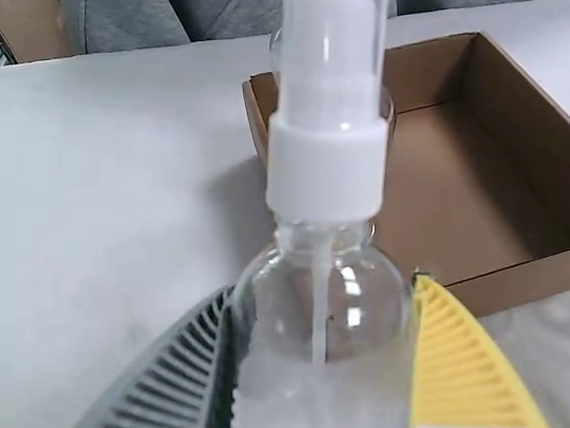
How far back from the lens is the surface at (167, 40) in millimetres?
Answer: approximately 447 millimeters
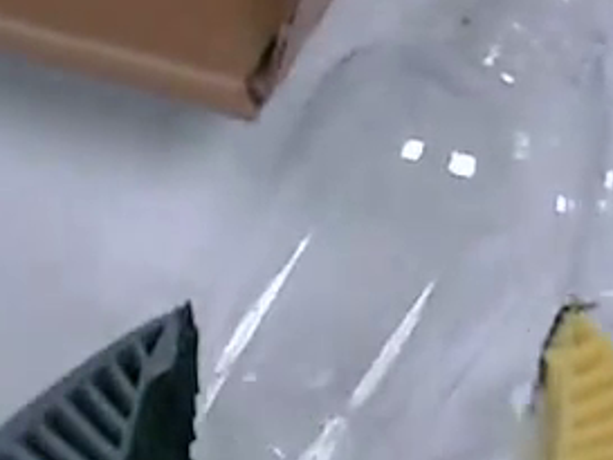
How far back from the lens is the surface at (131, 425) in millimetres?
Answer: approximately 109 millimeters
